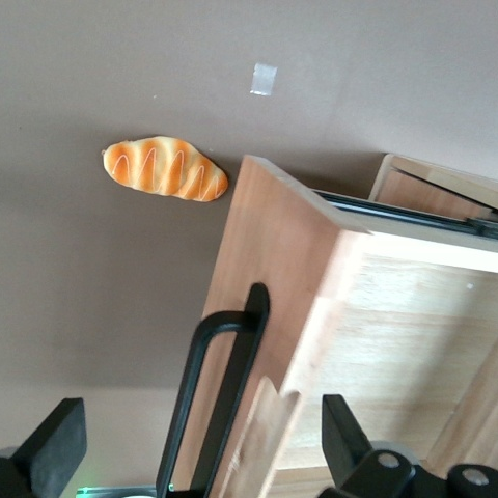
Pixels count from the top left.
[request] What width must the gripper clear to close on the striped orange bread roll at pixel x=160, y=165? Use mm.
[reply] 59
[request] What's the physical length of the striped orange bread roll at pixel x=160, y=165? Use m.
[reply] 0.132
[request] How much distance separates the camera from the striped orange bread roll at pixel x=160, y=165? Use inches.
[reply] 16.1
